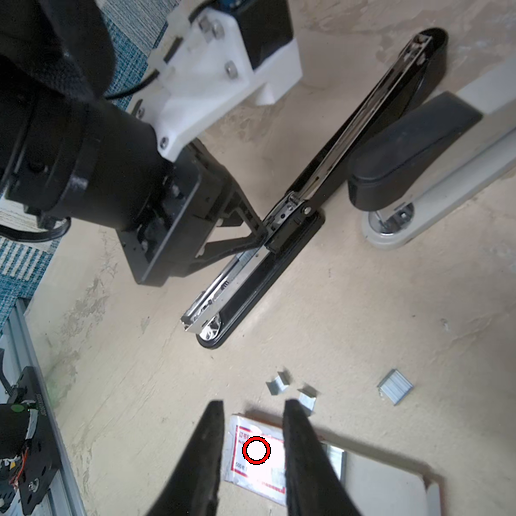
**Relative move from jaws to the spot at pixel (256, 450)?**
0.4 cm right, 11.3 cm down and 5.9 cm forward

